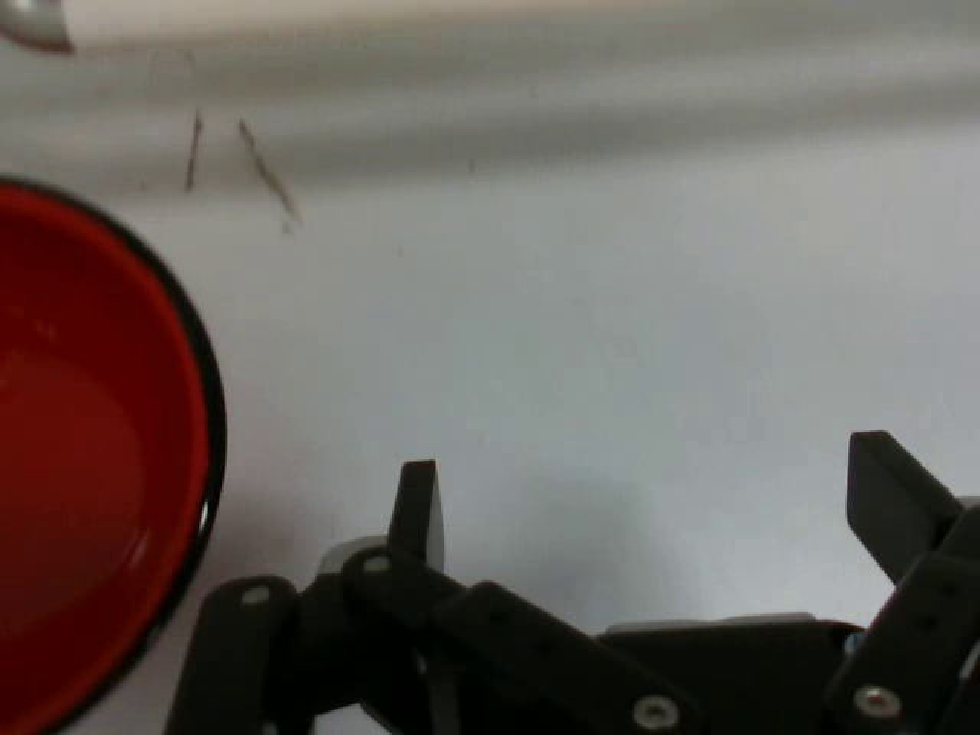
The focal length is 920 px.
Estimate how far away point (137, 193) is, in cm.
30.1
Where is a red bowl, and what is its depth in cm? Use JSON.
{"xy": [84, 460], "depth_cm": 25.9}
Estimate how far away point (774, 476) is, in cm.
27.4
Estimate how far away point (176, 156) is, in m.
0.306
